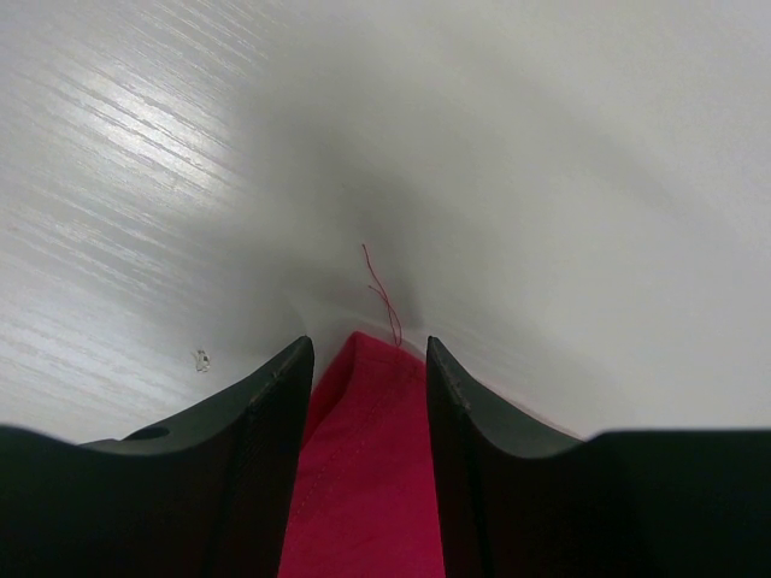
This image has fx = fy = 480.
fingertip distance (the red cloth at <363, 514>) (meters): 0.07
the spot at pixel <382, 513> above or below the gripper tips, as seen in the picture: below
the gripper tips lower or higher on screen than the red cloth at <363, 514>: higher
